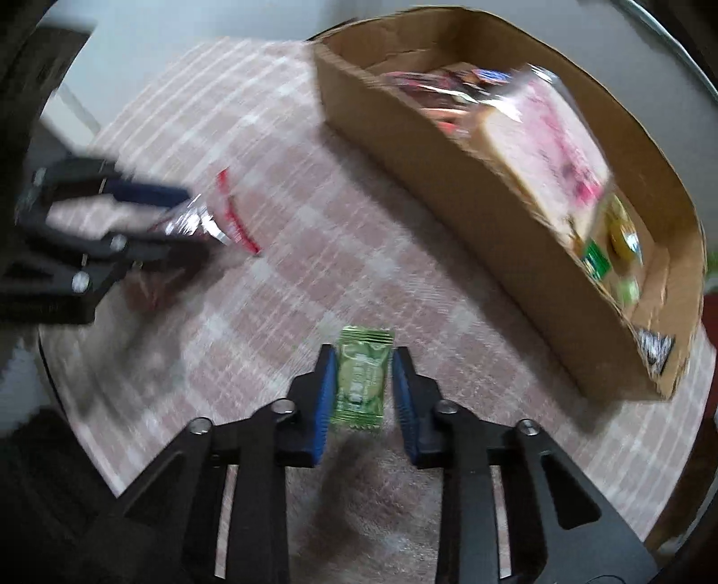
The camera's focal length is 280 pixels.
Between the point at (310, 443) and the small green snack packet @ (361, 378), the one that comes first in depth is the point at (310, 443).
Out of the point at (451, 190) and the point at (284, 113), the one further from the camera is the point at (284, 113).
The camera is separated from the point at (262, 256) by 13.5 cm.
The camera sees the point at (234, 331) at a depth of 12.4 cm.
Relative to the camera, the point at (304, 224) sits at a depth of 13.9 cm.
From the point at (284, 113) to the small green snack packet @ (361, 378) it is 17.6 cm.
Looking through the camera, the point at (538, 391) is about 11.2 cm away.
